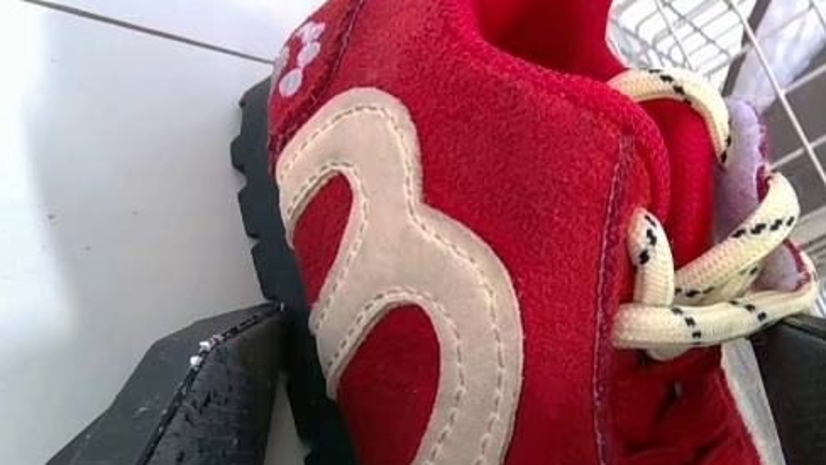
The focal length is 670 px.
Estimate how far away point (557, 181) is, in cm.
7.8
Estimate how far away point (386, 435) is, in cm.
8.5
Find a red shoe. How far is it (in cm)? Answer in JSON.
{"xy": [496, 215], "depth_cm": 8.1}
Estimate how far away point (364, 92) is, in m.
0.093
